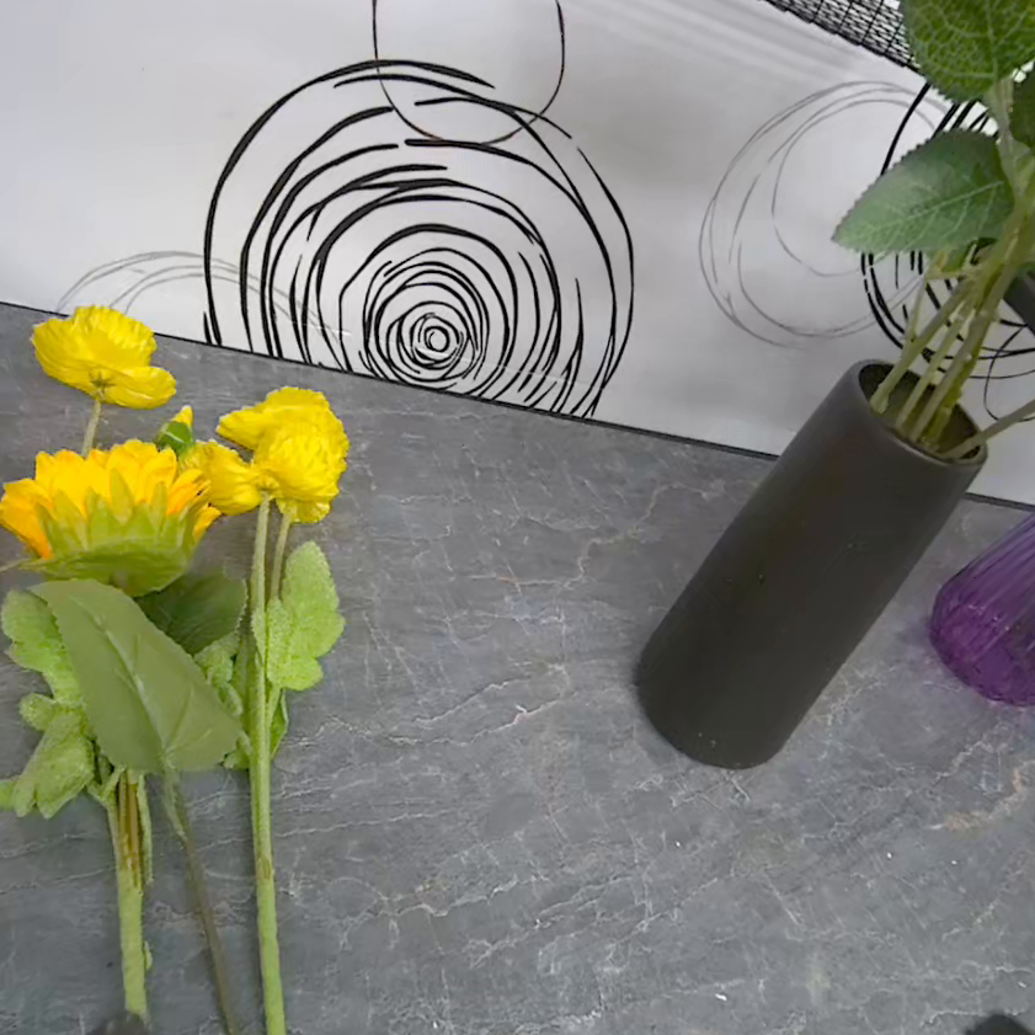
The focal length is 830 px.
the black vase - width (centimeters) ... 7.8
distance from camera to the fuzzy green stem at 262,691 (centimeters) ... 38.2
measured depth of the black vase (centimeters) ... 36.1
